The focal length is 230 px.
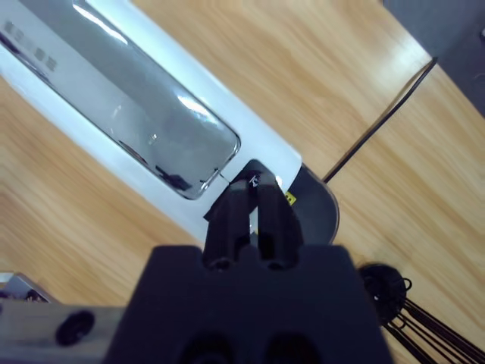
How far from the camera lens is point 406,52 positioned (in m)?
0.357

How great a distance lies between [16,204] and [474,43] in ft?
6.212

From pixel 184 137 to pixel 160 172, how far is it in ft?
0.083

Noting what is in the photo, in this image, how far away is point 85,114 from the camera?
0.129m

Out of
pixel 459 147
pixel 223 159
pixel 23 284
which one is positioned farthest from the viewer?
pixel 459 147

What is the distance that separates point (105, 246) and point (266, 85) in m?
0.353

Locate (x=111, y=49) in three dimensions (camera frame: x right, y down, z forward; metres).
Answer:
(-0.078, -0.082, 0.126)

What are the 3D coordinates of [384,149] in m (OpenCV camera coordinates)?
(0.221, -0.071, 0.368)

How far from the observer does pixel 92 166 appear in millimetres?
337

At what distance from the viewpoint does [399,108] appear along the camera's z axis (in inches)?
14.33

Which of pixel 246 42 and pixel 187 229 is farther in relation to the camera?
pixel 246 42

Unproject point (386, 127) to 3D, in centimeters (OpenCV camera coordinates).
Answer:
(22.3, -10.6, 36.5)

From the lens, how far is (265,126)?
0.496ft

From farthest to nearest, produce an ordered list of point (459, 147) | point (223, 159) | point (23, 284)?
1. point (459, 147)
2. point (23, 284)
3. point (223, 159)

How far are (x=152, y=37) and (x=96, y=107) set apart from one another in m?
0.054

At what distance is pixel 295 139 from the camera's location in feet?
1.171

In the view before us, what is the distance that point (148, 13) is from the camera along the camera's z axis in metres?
0.326

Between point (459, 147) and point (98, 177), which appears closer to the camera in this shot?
point (98, 177)

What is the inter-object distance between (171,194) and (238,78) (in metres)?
0.272

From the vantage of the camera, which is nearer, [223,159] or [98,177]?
[223,159]

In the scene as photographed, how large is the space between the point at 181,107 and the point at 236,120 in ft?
0.109

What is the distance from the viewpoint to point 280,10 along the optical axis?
0.339 meters

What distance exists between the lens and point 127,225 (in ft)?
1.138
